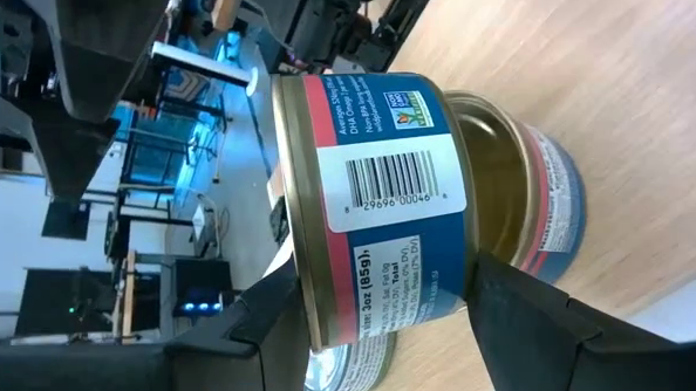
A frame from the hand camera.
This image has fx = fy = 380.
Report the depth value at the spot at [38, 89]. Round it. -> 0.2 metres
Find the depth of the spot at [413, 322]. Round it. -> 0.1 metres
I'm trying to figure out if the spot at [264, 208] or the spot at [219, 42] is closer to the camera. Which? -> the spot at [264, 208]
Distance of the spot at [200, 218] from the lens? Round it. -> 3.8 metres
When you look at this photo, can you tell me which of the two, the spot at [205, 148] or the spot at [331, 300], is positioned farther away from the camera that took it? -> the spot at [205, 148]
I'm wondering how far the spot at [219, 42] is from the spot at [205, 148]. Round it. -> 1.2 metres
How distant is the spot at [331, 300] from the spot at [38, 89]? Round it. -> 0.2 metres
